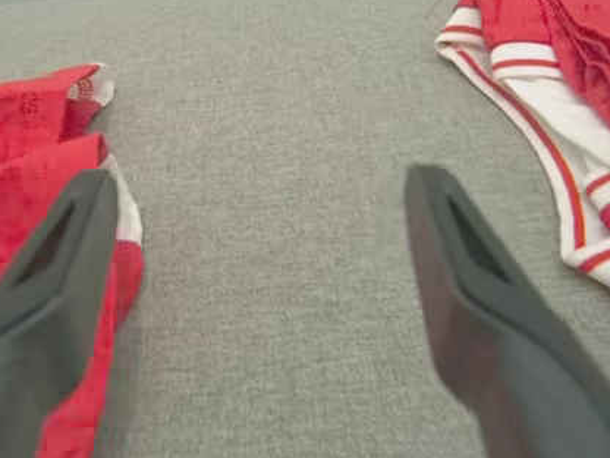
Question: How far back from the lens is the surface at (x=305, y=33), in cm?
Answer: 37 centimetres

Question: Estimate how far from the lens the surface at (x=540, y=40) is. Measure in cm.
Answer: 31 centimetres

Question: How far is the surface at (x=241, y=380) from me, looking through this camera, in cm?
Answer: 22 centimetres

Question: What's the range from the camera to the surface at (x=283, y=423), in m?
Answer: 0.21 metres

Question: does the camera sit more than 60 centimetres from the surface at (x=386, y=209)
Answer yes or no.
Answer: no

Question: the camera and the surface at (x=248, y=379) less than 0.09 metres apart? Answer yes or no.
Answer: no

